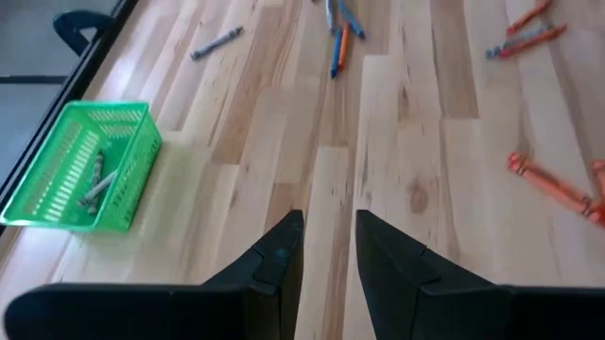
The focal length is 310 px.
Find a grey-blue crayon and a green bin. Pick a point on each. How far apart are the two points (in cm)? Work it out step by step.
Grey-blue crayon: at (202, 52), depth ≈ 45.2 cm
Green bin: at (110, 127), depth ≈ 38.7 cm
Offset across the image ≈ 15.5 cm
Depth offset = 45.2 - 38.7 = 6.5 cm
Total distance = √(offset across the image² + depth offset²) = √(15.5² + 6.5²) = 16.8 cm
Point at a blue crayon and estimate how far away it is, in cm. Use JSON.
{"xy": [338, 32], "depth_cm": 42.9}
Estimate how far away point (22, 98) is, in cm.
181.8
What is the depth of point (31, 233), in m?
0.354
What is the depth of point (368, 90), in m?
0.378
